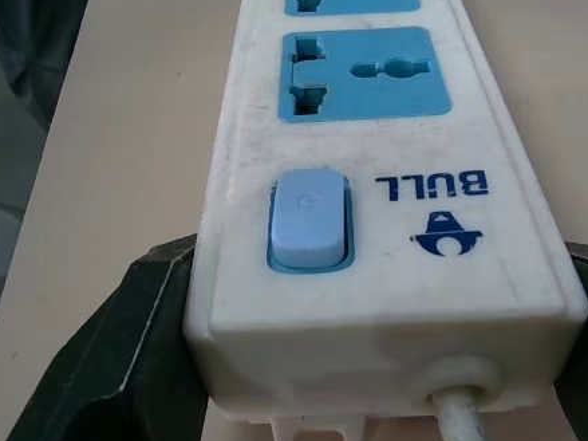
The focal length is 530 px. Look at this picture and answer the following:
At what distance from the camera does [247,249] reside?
3.08 inches

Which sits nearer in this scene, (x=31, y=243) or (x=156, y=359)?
(x=156, y=359)

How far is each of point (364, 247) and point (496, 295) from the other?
1.9cm

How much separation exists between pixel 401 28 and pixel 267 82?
0.034m

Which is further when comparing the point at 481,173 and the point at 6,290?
the point at 6,290

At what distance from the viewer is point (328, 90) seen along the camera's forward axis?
0.102 m

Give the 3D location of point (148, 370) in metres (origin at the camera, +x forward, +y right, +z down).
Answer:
(0.063, -0.017, 0.017)

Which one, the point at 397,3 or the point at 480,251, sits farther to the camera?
the point at 397,3

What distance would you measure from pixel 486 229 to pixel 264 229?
0.033 m

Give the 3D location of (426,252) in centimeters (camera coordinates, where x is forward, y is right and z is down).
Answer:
(7.5, 1.9, 0.5)

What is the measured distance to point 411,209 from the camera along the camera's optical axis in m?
0.080

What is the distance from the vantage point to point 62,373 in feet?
0.208

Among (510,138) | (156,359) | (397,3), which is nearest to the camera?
(156,359)

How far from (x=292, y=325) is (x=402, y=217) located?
23mm

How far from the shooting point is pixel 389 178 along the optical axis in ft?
0.277

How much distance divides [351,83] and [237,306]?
5.3 centimetres

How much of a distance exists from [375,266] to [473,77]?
0.050 metres

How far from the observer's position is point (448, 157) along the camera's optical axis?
8.6cm

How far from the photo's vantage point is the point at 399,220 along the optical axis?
79 mm

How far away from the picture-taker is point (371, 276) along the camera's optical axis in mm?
73

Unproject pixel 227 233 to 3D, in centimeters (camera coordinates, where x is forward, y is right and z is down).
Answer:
(8.1, -1.0, 0.2)

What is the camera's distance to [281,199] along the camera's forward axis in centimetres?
8.0

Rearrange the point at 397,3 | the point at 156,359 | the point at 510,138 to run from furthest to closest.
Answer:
the point at 397,3, the point at 510,138, the point at 156,359
